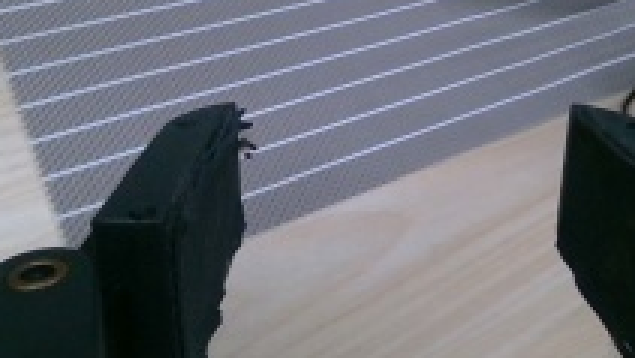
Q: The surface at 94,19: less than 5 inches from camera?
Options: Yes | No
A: No
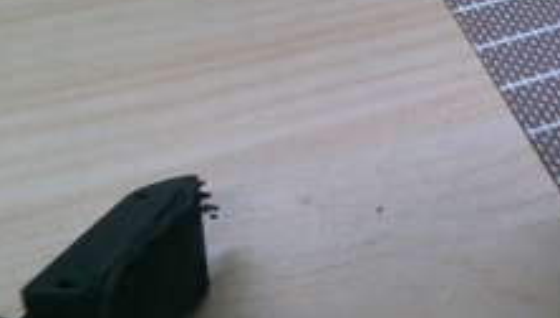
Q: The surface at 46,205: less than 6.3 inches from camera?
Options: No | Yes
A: Yes
